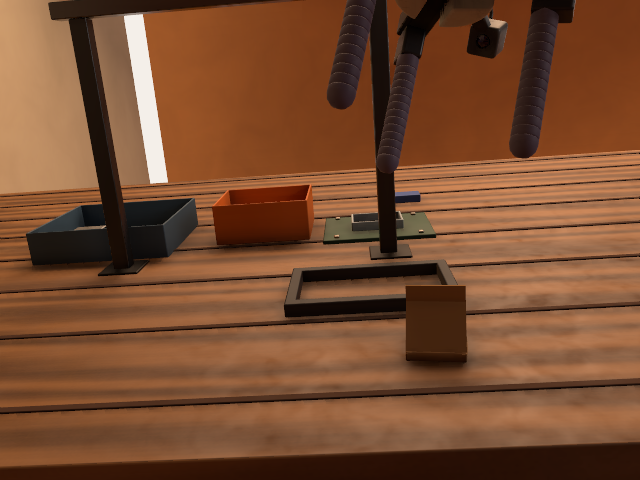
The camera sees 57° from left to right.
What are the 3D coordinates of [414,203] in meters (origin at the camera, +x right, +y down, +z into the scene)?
(0.167, -0.064, 1.039)

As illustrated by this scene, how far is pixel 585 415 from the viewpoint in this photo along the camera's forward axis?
1.315 feet

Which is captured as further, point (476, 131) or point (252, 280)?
point (476, 131)

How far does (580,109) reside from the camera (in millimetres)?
5077

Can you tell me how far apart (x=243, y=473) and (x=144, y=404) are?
111 mm

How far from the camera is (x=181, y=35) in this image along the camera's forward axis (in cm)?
504.1

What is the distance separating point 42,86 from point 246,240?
1.949 meters

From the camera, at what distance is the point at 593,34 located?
16.089 ft

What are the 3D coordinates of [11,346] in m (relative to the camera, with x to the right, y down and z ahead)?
(-0.305, 0.105, 0.583)

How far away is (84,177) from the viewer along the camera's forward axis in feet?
8.968

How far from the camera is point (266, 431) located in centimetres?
41.1

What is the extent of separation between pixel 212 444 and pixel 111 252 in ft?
1.482

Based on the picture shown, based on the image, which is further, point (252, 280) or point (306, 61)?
point (306, 61)

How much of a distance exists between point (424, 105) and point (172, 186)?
13.343 feet

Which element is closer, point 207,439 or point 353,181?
point 207,439

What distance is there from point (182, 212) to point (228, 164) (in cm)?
450.7

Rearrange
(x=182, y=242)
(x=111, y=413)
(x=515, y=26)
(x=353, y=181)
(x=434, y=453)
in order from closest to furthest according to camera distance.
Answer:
(x=434, y=453)
(x=111, y=413)
(x=182, y=242)
(x=353, y=181)
(x=515, y=26)

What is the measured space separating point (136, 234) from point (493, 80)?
475.4 cm

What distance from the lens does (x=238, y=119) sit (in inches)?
205.55

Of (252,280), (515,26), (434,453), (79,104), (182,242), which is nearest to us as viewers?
(434,453)

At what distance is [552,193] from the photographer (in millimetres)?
1032

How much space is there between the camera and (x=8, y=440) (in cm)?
42.5

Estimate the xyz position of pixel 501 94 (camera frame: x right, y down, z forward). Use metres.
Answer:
(1.562, -1.252, 5.069)
